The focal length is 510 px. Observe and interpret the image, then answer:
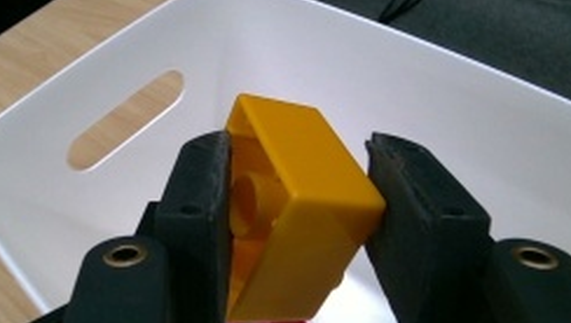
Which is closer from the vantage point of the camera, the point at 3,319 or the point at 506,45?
the point at 3,319

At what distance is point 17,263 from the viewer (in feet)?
0.598

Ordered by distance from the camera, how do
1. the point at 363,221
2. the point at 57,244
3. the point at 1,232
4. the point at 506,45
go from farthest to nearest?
the point at 506,45 → the point at 57,244 → the point at 1,232 → the point at 363,221

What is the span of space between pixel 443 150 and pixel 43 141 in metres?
0.200

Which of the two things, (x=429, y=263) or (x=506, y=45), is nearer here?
(x=429, y=263)

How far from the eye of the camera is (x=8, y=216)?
227 millimetres

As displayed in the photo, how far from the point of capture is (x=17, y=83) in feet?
1.563

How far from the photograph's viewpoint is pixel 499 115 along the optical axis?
221 mm

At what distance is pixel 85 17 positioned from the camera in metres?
0.534

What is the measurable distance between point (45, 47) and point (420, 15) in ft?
4.117

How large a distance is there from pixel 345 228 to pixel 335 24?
176mm

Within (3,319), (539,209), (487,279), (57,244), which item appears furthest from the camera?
(3,319)

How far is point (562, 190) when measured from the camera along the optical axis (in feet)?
0.728

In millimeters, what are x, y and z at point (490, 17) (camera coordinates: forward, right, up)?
(1500, 590, 417)

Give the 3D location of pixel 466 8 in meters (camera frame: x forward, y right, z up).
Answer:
(1.535, 0.536, 0.456)

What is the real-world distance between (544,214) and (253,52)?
0.176 m

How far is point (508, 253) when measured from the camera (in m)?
0.073

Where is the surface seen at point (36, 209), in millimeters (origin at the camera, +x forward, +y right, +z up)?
(255, -128, -25)

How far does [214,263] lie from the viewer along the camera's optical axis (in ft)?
0.251

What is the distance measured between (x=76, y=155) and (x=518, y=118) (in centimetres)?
33.1

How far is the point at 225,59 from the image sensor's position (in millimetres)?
310

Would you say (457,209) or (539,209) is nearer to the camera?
(457,209)

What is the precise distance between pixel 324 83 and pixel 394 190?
0.665 feet
